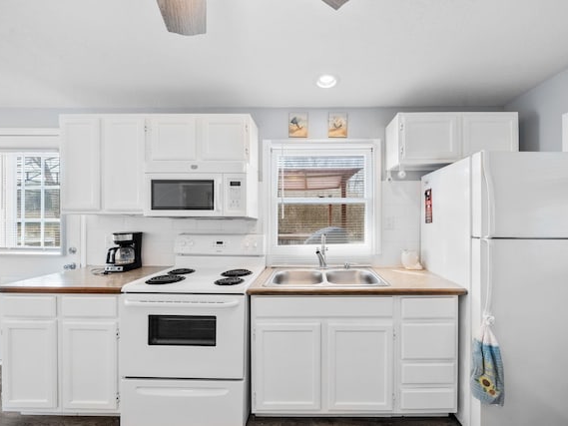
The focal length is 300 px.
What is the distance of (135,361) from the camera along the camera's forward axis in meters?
1.90

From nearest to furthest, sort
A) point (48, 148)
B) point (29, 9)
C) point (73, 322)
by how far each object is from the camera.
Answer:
point (29, 9) < point (73, 322) < point (48, 148)

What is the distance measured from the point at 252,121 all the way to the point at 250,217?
2.55 ft

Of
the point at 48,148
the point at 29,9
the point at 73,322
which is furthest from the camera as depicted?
the point at 48,148

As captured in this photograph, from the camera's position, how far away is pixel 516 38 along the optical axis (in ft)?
5.56

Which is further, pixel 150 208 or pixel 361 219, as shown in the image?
pixel 361 219

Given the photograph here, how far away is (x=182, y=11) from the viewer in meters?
1.23

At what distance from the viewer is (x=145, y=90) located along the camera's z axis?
2.41 m

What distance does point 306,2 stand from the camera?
4.80 ft

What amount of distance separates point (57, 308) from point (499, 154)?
286 cm

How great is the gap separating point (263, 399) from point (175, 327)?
0.73 m

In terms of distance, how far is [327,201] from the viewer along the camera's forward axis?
2.74 metres

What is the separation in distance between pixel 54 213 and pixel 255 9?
8.40ft

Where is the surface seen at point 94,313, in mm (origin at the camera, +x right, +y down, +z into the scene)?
(-1224, 651, 1953)

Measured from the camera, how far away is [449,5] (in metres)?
1.46

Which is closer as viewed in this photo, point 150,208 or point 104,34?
point 104,34

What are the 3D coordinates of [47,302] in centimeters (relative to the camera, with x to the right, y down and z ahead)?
(-153, 58, 196)

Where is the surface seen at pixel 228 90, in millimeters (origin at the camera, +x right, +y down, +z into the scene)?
(-445, -981, 2400)

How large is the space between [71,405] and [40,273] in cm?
136

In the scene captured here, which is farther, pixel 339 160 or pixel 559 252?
pixel 339 160

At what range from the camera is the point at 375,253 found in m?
2.67

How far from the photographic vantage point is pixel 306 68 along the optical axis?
80.9 inches

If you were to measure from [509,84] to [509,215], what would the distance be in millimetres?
1234
